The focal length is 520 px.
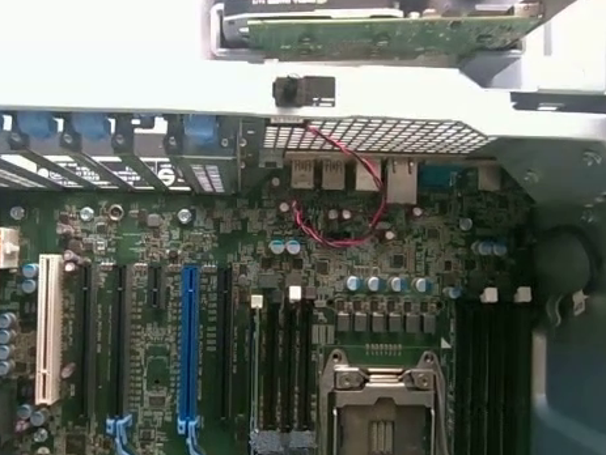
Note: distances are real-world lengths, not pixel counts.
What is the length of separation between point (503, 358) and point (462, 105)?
20.4 centimetres

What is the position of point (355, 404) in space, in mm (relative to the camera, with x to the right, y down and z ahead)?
(31, 107, 308)

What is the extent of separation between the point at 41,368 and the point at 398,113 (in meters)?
0.24

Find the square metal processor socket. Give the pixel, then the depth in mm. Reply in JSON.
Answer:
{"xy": [382, 413], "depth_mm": 310}

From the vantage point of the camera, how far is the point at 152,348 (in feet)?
0.98

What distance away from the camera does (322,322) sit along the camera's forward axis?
1.026 feet

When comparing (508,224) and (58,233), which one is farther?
(508,224)

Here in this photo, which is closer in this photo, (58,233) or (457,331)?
(58,233)

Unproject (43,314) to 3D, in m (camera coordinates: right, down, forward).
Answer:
(-0.149, 0.050, 0.281)

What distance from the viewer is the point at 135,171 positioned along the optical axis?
0.24 metres

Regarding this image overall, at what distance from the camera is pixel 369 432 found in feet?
1.01

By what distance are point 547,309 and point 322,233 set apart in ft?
0.46

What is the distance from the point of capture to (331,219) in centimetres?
30.8

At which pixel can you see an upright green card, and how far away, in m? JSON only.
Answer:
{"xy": [377, 30], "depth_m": 0.273}

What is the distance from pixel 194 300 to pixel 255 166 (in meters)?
0.09

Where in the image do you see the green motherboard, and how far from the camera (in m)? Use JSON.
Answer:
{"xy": [153, 237], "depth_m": 0.306}

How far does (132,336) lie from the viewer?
29.9 centimetres

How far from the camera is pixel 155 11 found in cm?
32.2

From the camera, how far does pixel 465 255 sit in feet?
1.07
